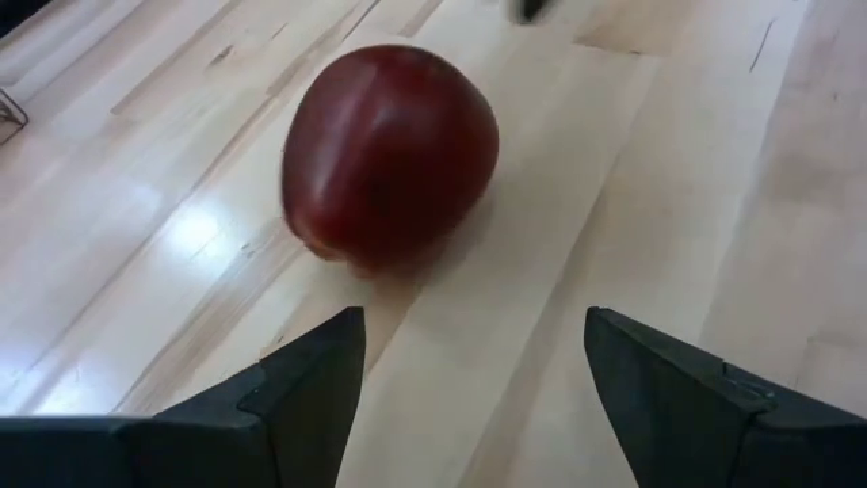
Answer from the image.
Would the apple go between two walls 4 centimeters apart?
nope
